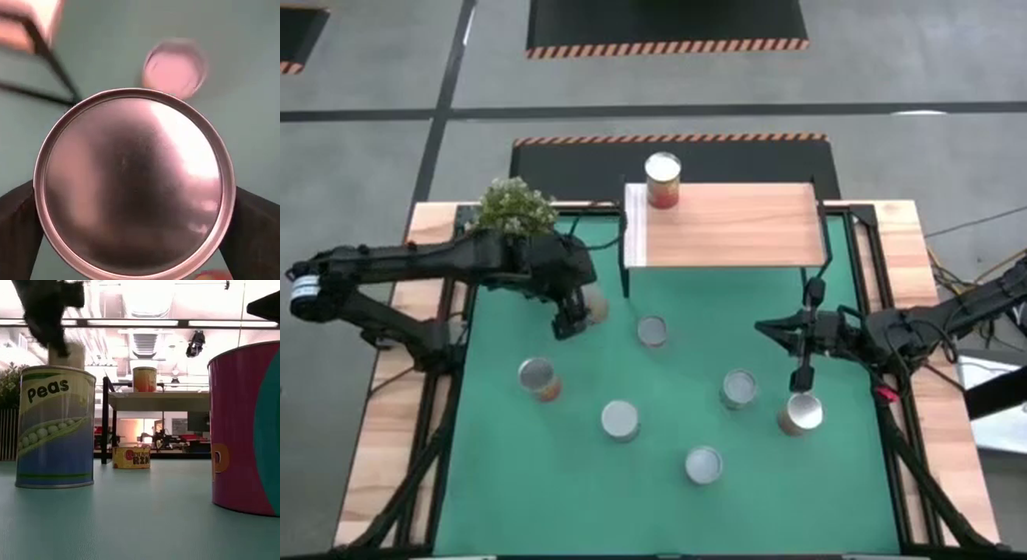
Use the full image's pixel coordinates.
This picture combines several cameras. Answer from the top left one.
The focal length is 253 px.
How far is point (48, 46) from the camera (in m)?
0.154
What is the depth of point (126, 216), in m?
0.081
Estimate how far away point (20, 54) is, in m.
0.316
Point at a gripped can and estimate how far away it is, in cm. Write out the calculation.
Pixel: (134, 182)
Edges: (33, 183), (235, 183)
Apparent span = 235 - 33 = 202 px
True span ≈ 6.6 cm
Depth = focal length * true span / apparent span = 253 * 6.6 / 202 = 8.3 cm
